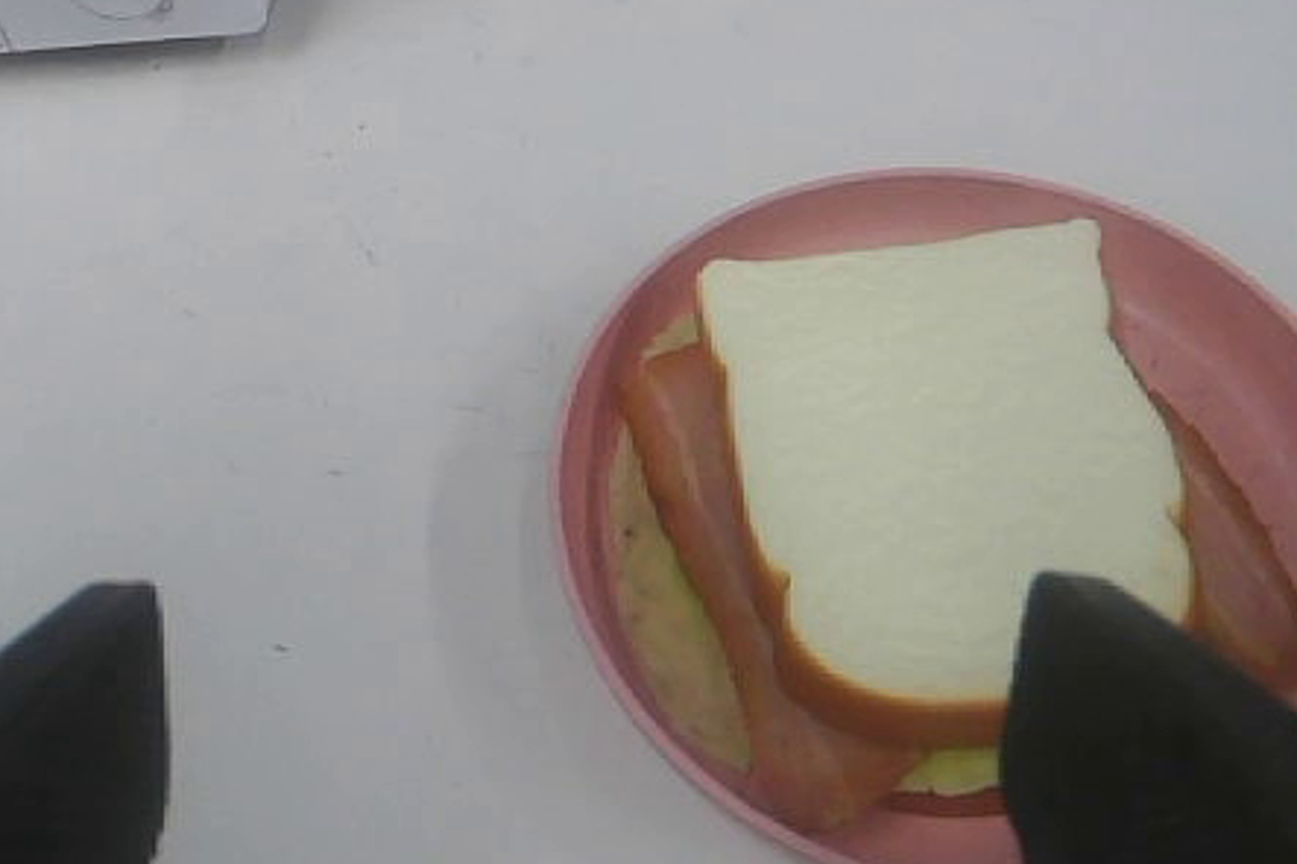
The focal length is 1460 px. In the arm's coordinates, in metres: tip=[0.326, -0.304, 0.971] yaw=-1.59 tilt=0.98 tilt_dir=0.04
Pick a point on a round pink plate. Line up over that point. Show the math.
Round pink plate: at (1289, 390)
Where the gripper would land: below the picture
Error right in the picture ≈ 0.174 m
Error up in the picture ≈ 0.161 m
Picture right, in the arm's axes = (cos(yaw), sin(yaw)) = (cos(-1.59), sin(-1.59)) = (-0.019, -1.000)
Picture up, in the arm's axes = (-sin(yaw), cos(yaw)) = (1.000, -0.019)
Move = error right · picture right + error up · picture up = 0.174 · (-0.019, -1.000) + 0.161 · (1.000, -0.019) = (0.158, -0.177) m
Target = tip + move = (0.326, -0.304) + (0.158, -0.177) = (0.484, -0.481) m
Length of the move = √(0.158² + (-0.177)²) = 0.237 m
Lined up before the move (within 0.02 m)? 0.237 ≥ 0.02, so no
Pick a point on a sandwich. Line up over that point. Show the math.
Sandwich: at (923, 434)
Where the gripper would land: below the picture
Error right in the picture ≈ 0.072 m
Error up in the picture ≈ 0.137 m
Picture right, in the arm's axes = (cos(yaw), sin(yaw)) = (cos(-1.59), sin(-1.59)) = (-0.019, -1.000)
Picture up, in the arm's axes = (-sin(yaw), cos(yaw)) = (1.000, -0.019)
Move = error right · picture right + error up · picture up = 0.072 · (-0.019, -1.000) + 0.137 · (1.000, -0.019) = (0.136, -0.075) m
Target = tip + move = (0.326, -0.304) + (0.136, -0.075) = (0.462, -0.379) m
Length of the move = √(0.136² + (-0.075)²) = 0.155 m
Lined up before the move (within 0.02 m)? 0.155 ≥ 0.02, so no
